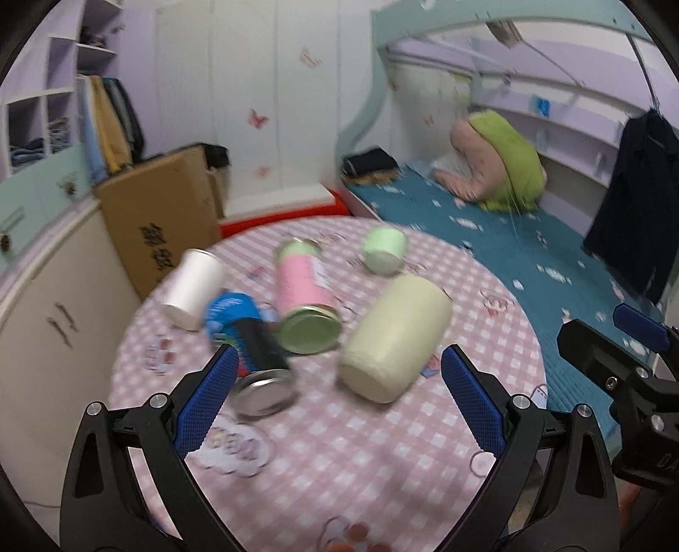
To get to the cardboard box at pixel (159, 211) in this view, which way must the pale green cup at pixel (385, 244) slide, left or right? Left
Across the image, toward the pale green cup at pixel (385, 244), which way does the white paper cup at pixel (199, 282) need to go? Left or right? Right
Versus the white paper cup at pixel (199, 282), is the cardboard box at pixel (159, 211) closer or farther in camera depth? Farther
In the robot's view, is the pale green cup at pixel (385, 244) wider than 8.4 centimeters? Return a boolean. False
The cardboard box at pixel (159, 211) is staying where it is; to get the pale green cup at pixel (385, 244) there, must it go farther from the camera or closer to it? Farther
